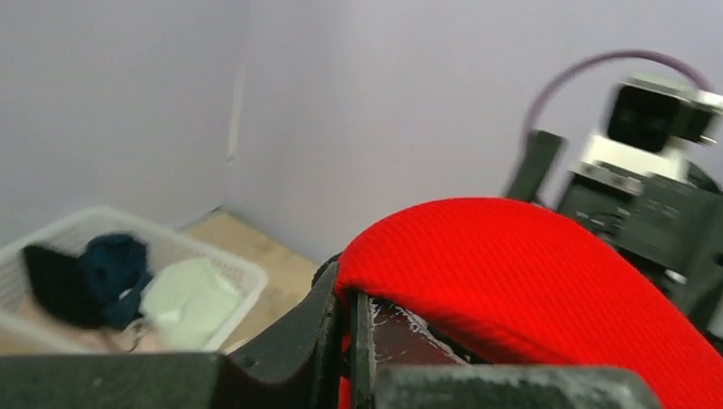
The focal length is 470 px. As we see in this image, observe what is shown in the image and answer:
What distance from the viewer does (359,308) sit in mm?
106

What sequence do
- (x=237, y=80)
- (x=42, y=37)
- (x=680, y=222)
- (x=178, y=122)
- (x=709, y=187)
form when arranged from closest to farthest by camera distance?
(x=680, y=222)
(x=709, y=187)
(x=42, y=37)
(x=178, y=122)
(x=237, y=80)

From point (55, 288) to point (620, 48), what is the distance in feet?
2.806

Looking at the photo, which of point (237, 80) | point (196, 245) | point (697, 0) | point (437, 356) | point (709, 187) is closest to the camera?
point (437, 356)

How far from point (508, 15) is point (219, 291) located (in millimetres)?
622

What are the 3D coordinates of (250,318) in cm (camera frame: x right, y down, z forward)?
(-19.2, 19.8, 81.8)

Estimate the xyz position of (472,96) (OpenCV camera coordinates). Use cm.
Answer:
(18.1, -17.5, 74.2)

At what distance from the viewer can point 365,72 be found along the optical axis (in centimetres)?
82.8

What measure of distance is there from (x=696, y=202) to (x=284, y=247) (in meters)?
0.852

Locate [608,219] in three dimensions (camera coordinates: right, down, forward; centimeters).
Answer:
(15.9, 1.0, 29.0)

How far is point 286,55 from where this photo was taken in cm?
90.4

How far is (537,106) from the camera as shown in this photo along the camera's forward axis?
0.694 m

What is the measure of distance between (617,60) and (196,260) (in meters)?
0.712

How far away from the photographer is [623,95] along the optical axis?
28.6 cm

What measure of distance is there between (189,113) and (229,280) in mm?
340

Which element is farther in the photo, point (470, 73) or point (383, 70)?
point (383, 70)

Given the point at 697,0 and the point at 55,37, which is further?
the point at 55,37

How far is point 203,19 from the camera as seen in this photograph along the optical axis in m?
0.827

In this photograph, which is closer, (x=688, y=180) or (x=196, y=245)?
(x=688, y=180)

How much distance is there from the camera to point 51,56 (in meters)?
0.642

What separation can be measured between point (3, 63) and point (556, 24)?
29.20 inches

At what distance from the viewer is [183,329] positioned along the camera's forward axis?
0.686 metres

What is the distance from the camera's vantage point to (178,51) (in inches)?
31.96
